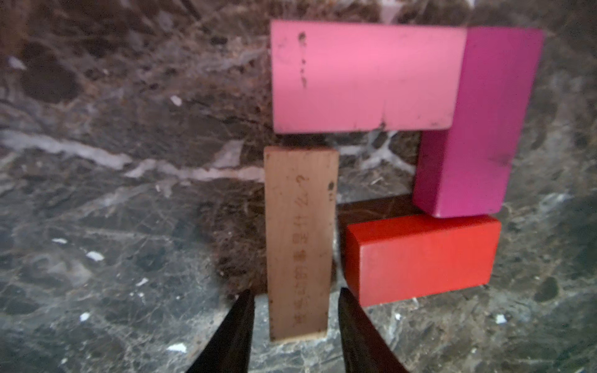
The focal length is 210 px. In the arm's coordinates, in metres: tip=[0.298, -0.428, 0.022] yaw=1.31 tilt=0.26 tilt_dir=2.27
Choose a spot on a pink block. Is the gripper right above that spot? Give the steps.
Pink block: pixel (357, 76)
Going straight down, the gripper lands at: (293, 299)
Gap right in the image ≈ 0.019 m
Gap up in the image ≈ 0.086 m
Image right, in the arm's axes = (cos(yaw), sin(yaw)) = (cos(1.31), sin(1.31)) = (0.258, 0.966)
Image up, in the arm's axes = (-sin(yaw), cos(yaw)) = (-0.966, 0.258)
Move = gap right × image right + gap up × image up = 0.019 × (0.258, 0.966) + 0.086 × (-0.966, 0.258) = (-0.078, 0.041) m
New position = tip + move = (0.298, -0.428) + (-0.078, 0.041) = (0.220, -0.387) m
Distance to move = √((-0.078)² + 0.041²) = 0.088 m
Lined up (within 0.02 m)? 0.088 ≥ 0.02, so no
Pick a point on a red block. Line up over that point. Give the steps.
Red block: pixel (415, 255)
Going straight down, the gripper lands at: (293, 299)
Gap right in the image ≈ 0.047 m
Gap up in the image ≈ 0.024 m
Image right, in the arm's axes = (cos(yaw), sin(yaw)) = (cos(1.31), sin(1.31)) = (0.258, 0.966)
Image up, in the arm's axes = (-sin(yaw), cos(yaw)) = (-0.966, 0.258)
Move = gap right × image right + gap up × image up = 0.047 × (0.258, 0.966) + 0.024 × (-0.966, 0.258) = (-0.011, 0.052) m
New position = tip + move = (0.298, -0.428) + (-0.011, 0.052) = (0.287, -0.376) m
Distance to move = √((-0.011)² + 0.052²) = 0.053 m
Lined up to begin with (within 0.02 m)? 0.053 ≥ 0.02, so no
